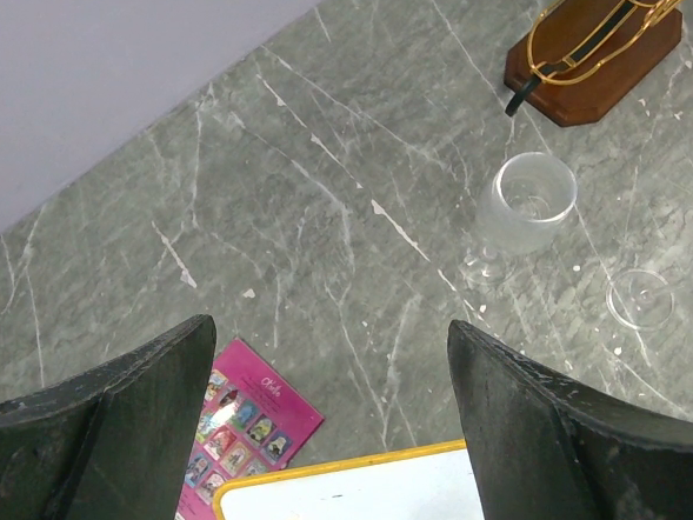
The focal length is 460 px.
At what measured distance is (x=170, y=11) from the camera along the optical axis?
1.652ft

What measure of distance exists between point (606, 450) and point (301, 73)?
0.612 meters

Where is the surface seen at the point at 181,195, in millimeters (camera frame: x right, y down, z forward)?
(-204, -79, 566)

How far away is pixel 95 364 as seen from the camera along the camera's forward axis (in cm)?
51.4

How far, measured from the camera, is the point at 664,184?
0.527m

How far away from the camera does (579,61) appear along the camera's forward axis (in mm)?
543

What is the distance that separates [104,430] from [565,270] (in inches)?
20.24

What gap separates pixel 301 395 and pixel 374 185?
10.06 inches

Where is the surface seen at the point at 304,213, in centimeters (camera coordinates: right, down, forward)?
(-5.0, -5.5, 54.8)

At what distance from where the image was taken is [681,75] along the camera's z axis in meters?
0.564

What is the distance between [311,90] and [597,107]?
34.5 cm

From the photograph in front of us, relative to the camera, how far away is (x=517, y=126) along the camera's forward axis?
560 mm

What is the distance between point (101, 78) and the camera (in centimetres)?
50.8

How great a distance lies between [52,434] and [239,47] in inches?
24.72

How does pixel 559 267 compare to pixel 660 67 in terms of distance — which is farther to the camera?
pixel 660 67

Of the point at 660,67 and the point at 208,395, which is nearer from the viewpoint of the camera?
the point at 208,395

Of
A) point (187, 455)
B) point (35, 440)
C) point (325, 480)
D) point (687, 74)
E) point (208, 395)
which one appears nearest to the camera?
point (35, 440)

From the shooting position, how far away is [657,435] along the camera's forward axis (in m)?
0.063

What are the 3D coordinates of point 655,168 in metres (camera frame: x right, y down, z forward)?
(0.353, -0.104, 0.533)

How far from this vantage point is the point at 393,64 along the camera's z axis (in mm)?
598

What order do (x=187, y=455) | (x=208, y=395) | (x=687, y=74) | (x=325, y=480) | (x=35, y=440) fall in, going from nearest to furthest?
(x=35, y=440) → (x=187, y=455) → (x=325, y=480) → (x=208, y=395) → (x=687, y=74)

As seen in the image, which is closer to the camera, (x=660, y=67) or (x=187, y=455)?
(x=187, y=455)

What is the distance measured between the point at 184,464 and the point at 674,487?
0.355 ft
